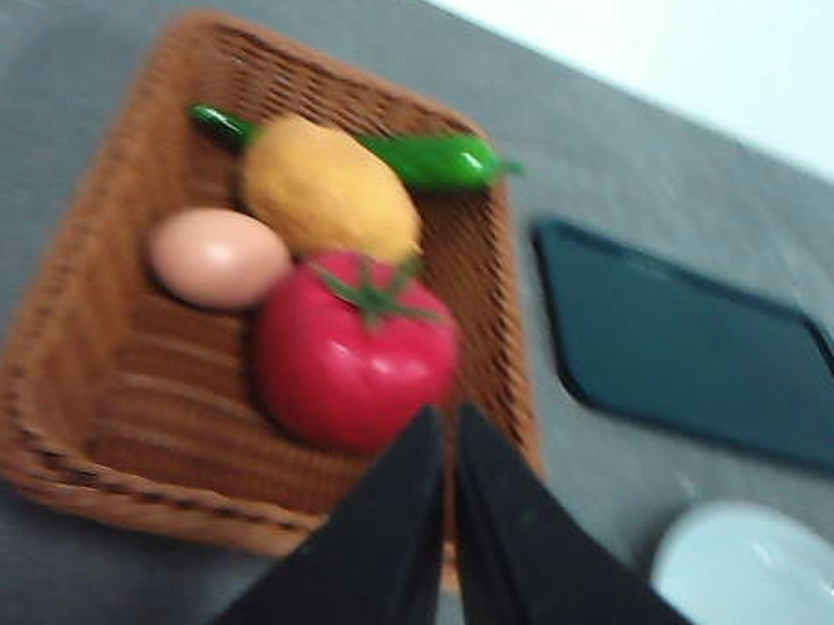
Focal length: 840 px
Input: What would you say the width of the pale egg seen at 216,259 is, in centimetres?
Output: 5.9 centimetres
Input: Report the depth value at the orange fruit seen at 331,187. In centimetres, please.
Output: 39.0 centimetres
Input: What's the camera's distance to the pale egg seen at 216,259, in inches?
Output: 13.9 inches
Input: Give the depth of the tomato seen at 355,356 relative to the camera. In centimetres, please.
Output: 30.9 centimetres
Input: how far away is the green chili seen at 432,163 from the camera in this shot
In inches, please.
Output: 17.8 inches
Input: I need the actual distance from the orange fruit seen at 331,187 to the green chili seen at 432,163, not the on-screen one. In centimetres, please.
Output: 8.0 centimetres
